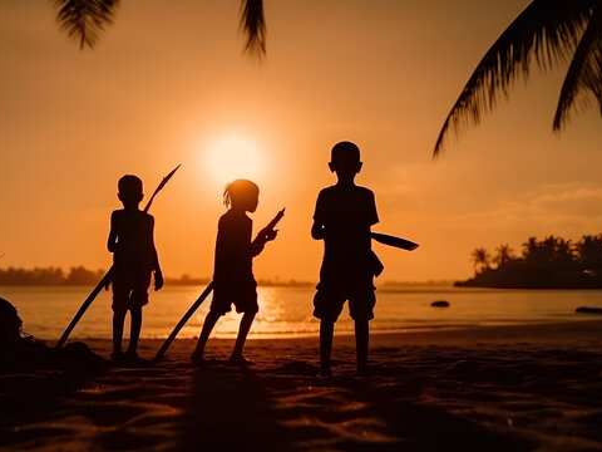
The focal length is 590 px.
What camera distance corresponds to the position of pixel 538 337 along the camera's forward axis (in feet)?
40.4

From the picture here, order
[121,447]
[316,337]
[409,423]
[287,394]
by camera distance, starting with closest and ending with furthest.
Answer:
[121,447], [409,423], [287,394], [316,337]

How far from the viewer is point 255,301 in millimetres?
5382

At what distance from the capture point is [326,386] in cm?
372

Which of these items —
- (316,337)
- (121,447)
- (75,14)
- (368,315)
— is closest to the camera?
(121,447)

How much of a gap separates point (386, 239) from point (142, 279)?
245 centimetres

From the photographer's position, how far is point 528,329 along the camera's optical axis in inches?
597

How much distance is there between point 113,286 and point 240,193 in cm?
150

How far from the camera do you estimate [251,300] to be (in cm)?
544

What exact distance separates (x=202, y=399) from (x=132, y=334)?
265 centimetres

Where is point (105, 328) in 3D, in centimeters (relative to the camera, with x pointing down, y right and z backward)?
(378, -722, -2173)

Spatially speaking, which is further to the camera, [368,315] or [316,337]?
[316,337]

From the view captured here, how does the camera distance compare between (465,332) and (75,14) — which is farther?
(465,332)

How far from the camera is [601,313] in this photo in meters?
27.3

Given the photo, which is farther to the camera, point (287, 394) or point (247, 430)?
point (287, 394)

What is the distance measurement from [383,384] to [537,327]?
13554 mm

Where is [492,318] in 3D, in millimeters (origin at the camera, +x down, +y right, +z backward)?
(4006, 8294, -26175)

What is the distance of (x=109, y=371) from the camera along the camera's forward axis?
182 inches

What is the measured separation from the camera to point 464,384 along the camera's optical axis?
400 centimetres

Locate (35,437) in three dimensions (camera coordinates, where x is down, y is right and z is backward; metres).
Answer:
(0.84, -1.06, -2.33)

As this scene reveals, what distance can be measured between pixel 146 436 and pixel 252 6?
5063mm

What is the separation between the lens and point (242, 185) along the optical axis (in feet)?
17.7

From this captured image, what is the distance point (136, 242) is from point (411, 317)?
25.6 metres
